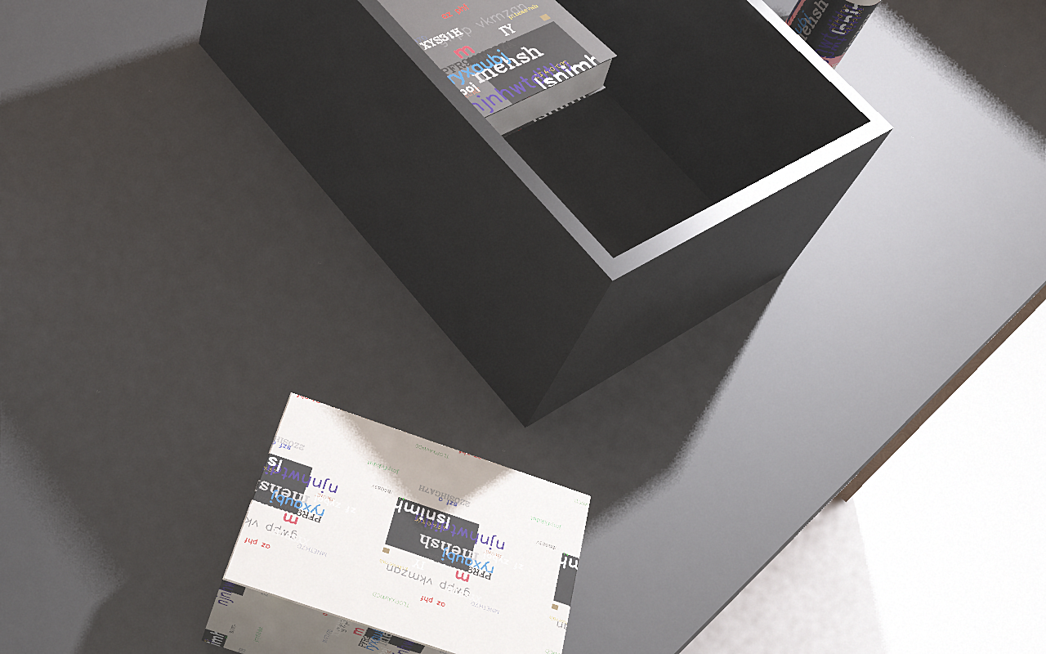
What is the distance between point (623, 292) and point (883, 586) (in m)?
1.287

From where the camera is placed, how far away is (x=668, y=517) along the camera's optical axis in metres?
1.002

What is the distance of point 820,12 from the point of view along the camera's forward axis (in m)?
1.247

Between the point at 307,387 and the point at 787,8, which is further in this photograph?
the point at 787,8

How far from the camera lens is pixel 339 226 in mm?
1061

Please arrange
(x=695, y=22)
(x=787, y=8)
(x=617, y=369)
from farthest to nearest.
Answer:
(x=787, y=8) > (x=695, y=22) > (x=617, y=369)

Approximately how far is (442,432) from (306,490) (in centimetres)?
16.9

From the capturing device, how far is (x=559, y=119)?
1.198 meters

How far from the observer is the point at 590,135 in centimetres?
119.9

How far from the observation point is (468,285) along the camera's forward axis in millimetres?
991

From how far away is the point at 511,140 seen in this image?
1.166 m

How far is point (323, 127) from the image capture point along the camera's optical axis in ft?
3.426

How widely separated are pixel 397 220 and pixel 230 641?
324mm

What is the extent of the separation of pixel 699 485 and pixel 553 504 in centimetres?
18.2

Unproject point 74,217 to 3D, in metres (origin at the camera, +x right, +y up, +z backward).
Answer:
(-0.305, 0.074, -0.993)

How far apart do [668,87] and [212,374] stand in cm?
45.5

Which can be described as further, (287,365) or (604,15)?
(604,15)

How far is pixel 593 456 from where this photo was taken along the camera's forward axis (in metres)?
1.012

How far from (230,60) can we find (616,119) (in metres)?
0.324

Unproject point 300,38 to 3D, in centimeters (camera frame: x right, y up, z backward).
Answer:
(-15.6, 20.2, -102.1)

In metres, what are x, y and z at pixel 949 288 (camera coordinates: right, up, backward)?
(0.361, 0.033, -1.233)

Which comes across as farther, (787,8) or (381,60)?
(787,8)

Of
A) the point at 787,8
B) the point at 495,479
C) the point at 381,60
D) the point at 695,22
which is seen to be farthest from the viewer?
the point at 787,8
